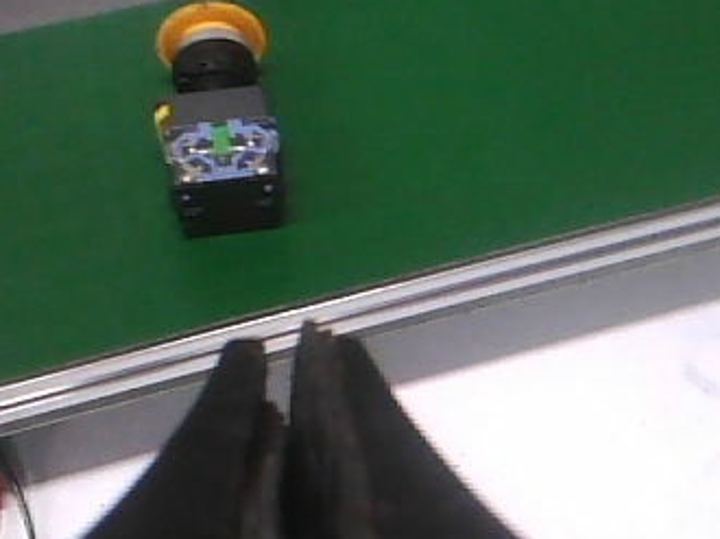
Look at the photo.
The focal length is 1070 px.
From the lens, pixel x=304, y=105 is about fifteen inches away.
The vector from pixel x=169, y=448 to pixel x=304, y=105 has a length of twelve inches.
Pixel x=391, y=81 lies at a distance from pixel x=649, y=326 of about five inches.
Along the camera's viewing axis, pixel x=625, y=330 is sixteen inches out.
